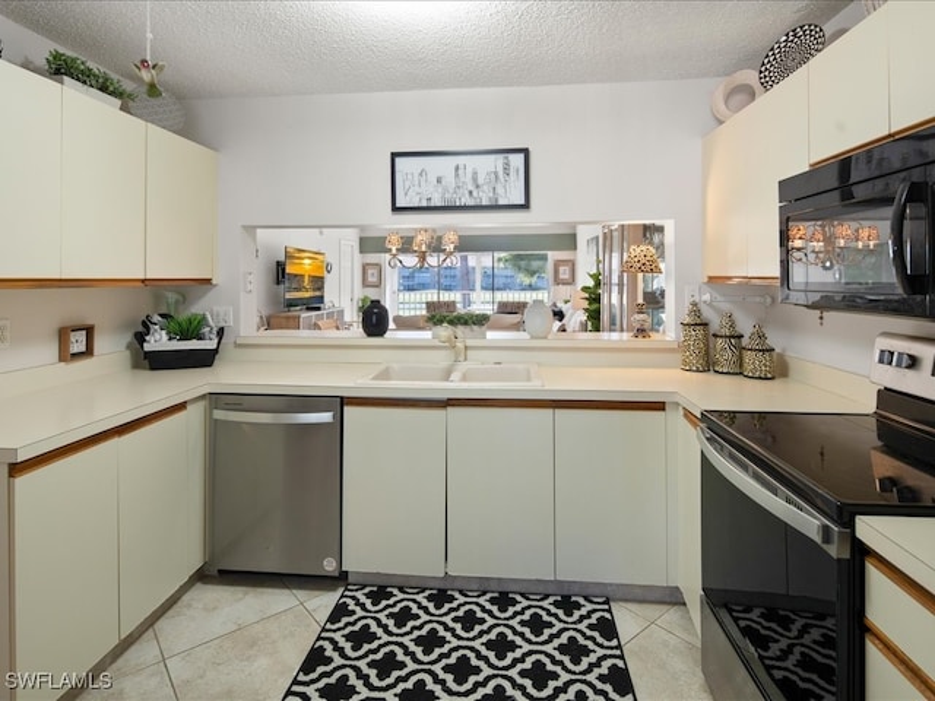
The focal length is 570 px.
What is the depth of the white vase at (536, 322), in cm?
287.7
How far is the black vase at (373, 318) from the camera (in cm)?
297.3
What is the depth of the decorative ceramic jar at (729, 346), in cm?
248.8
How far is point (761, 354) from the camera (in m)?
2.354
